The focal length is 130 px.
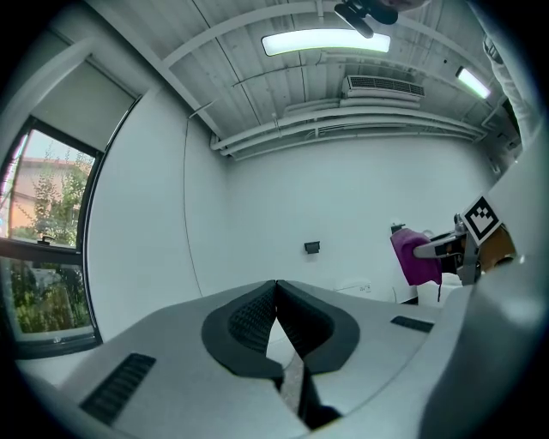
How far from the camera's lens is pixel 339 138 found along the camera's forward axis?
1.735 m

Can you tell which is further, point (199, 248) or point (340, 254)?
point (340, 254)

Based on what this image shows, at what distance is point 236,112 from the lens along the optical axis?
1539 millimetres

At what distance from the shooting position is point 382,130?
1.504 meters

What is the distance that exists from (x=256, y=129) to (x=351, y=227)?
176.0 centimetres

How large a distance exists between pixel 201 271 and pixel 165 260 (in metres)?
0.422

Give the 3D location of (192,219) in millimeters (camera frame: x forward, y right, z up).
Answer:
(1251, -856, -19)

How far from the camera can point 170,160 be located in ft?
3.373

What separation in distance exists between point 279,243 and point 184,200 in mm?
1233

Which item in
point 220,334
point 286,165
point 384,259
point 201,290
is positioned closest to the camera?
point 220,334

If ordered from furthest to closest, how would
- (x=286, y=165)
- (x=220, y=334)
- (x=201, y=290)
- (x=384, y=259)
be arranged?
(x=286, y=165) → (x=384, y=259) → (x=201, y=290) → (x=220, y=334)

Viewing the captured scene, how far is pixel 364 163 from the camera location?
1584 mm

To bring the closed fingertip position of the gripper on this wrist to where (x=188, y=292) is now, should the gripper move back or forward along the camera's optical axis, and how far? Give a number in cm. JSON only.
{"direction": "forward", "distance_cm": 88.3}

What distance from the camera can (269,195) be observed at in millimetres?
1847

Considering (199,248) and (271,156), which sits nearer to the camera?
(199,248)

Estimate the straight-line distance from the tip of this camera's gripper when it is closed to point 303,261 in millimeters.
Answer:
1587

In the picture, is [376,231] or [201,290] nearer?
[201,290]

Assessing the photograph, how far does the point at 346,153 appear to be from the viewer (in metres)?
1.675

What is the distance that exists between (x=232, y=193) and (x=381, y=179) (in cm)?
225.5

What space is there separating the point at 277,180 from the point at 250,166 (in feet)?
1.770

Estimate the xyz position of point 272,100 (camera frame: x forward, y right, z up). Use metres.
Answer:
(1.436, -0.014, 1.626)

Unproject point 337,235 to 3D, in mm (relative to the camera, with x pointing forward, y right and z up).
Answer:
(1527, 805, -217)

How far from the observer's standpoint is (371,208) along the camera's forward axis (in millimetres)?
1470

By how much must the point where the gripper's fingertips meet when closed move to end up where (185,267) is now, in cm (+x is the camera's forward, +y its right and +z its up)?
(93.5, -83.2, -41.7)

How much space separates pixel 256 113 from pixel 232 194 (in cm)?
129.7

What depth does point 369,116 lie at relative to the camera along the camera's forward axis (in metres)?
1.272

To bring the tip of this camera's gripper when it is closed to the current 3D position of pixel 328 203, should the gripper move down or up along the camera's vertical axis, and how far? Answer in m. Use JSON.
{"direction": "up", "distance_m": 0.244}
